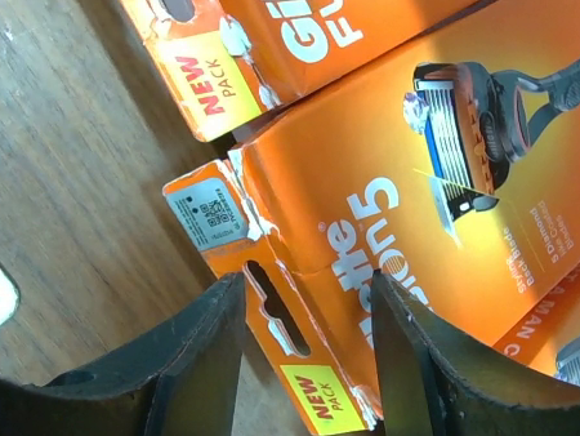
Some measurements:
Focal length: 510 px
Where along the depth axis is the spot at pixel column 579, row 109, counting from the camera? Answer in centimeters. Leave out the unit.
17.6

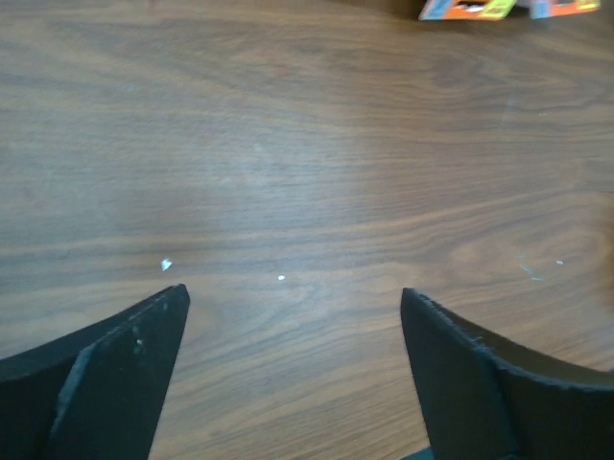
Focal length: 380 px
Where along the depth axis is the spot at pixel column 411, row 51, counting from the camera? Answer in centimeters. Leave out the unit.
34.3

